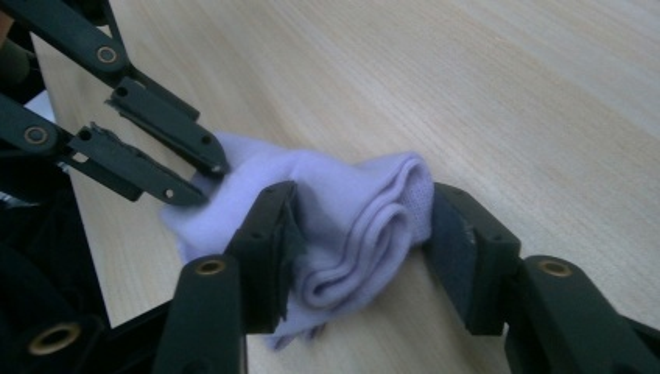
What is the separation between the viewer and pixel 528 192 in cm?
10.6

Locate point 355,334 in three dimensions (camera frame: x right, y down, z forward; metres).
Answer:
(0.008, 0.047, 0.108)

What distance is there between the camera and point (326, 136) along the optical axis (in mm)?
137

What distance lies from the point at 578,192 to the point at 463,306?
62 millimetres

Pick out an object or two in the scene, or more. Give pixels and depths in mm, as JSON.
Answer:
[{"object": "cloth", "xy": [351, 211], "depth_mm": 80}]

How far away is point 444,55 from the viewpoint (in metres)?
0.132

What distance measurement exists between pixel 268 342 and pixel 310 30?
0.441 ft

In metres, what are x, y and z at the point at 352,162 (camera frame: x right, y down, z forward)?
(0.009, -0.009, 0.129)

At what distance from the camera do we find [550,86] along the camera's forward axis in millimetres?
115

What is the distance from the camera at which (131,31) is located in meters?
0.204

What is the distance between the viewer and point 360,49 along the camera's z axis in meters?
0.146

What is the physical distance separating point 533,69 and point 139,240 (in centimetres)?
17.2

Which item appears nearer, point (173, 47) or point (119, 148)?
point (119, 148)

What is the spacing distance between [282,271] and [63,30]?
9.6 cm

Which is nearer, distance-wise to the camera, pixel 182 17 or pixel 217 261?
pixel 217 261

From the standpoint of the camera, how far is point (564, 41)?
0.119m

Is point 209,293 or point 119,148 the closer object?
point 209,293

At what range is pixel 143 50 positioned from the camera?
0.636 feet
